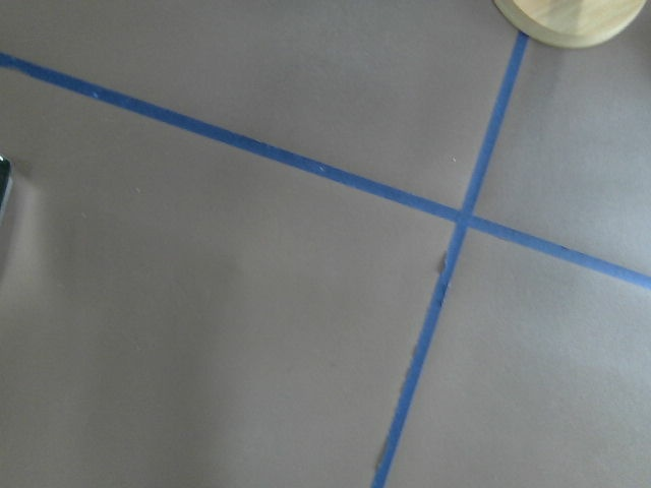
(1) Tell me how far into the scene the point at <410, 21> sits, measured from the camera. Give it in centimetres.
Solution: About 36.4 centimeters.
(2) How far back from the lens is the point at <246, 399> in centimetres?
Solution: About 34.7 centimeters.
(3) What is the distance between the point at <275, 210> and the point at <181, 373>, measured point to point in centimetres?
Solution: About 13.6 centimeters.
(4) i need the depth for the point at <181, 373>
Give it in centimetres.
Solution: About 34.1 centimeters.
